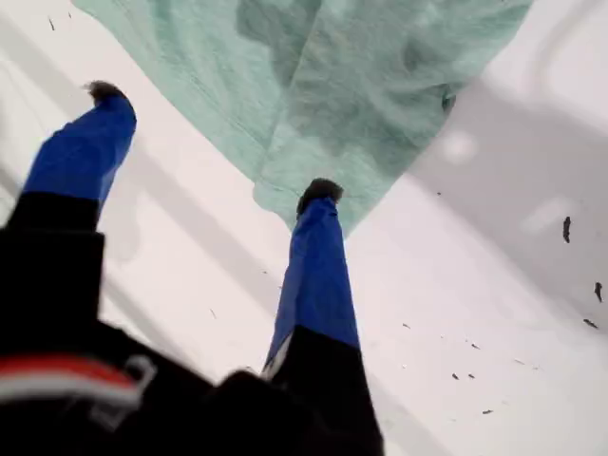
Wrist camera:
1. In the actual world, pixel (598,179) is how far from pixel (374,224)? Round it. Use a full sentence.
The vector from pixel (598,179) to pixel (374,224) has a length of 0.09 m.
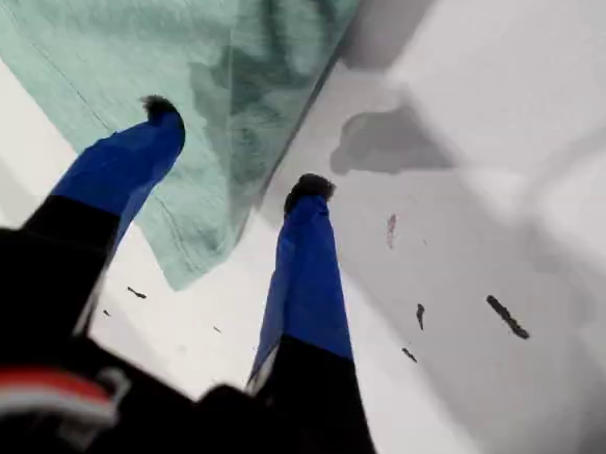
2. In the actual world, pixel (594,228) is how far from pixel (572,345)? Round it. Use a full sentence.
The vector from pixel (594,228) to pixel (572,345) has a length of 0.04 m.
